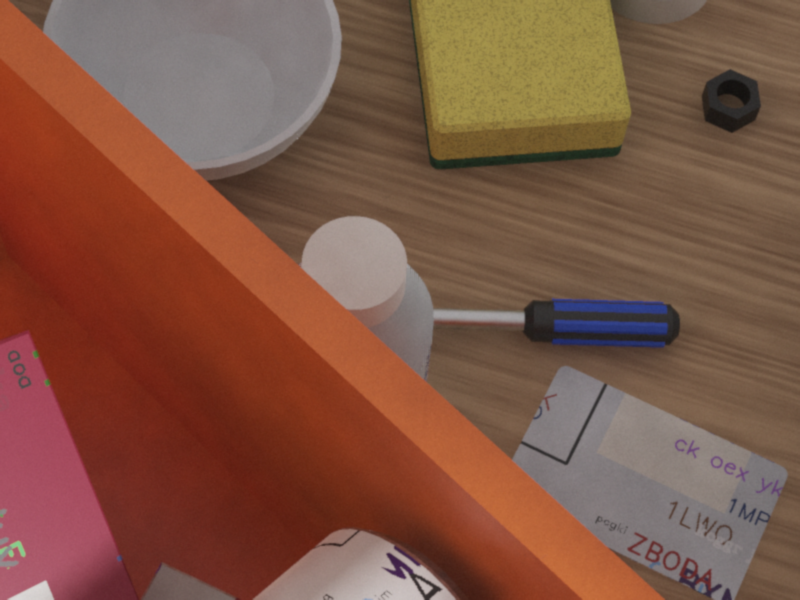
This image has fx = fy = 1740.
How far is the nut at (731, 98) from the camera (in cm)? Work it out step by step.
Real span ≈ 2.2 cm
Opposite edges: (719, 127), (742, 74)
Apparent span = sqrt((742 - 719)^2 + (127 - 74)^2) = 58 px
Distance = focal length * real span / apparent span = 1740 * 2.2 / 58 = 66.0 cm
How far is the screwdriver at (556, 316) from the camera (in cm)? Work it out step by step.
Real span ≈ 1.6 cm
Opposite edges: (555, 344), (557, 299)
Apparent span = sqrt((557 - 555)^2 + (344 - 299)^2) = 45 px
Distance = focal length * real span / apparent span = 1740 * 1.6 / 45 = 61.9 cm
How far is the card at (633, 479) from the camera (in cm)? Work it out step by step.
Real span ≈ 8.6 cm
Opposite edges: (528, 430), (760, 538)
Apparent span = sqrt((760 - 528)^2 + (538 - 430)^2) = 256 px
Distance = focal length * real span / apparent span = 1740 * 8.6 / 256 = 58.5 cm
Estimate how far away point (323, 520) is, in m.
0.533
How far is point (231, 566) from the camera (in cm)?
57.1
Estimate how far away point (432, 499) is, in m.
0.433
